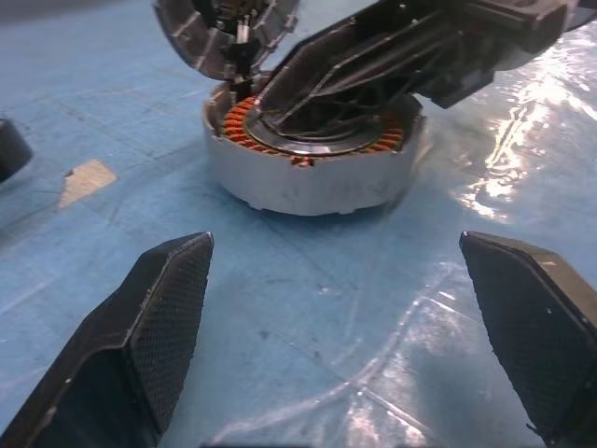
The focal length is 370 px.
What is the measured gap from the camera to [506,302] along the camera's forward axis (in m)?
0.08

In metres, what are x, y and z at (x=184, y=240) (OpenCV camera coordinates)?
(-0.028, 0.004, 0.091)

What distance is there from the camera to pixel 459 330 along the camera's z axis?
112 mm

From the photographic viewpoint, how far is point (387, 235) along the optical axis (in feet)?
0.47

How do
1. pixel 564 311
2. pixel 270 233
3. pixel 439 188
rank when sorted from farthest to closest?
pixel 439 188
pixel 270 233
pixel 564 311

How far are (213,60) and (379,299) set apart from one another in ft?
0.38

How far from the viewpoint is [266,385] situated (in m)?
0.10

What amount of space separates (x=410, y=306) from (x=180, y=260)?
0.07 meters

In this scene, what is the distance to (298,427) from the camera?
9.0cm

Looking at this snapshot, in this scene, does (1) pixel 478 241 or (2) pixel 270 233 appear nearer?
(1) pixel 478 241

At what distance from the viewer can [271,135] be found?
0.467 ft

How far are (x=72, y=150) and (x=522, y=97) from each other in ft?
0.94

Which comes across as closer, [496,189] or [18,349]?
[18,349]

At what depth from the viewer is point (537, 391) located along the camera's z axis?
0.07 meters

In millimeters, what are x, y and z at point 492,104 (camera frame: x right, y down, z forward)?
(130, -82, 246)

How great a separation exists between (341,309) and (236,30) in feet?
0.42

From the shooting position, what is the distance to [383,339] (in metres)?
0.11

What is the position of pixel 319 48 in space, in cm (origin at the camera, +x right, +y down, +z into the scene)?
(0.8, -6.7, 13.8)

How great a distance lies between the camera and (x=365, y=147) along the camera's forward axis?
0.459ft

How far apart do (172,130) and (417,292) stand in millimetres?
155

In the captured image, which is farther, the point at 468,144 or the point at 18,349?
the point at 468,144

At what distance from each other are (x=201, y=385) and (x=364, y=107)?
0.11 meters

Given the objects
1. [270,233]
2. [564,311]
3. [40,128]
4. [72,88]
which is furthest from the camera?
[72,88]
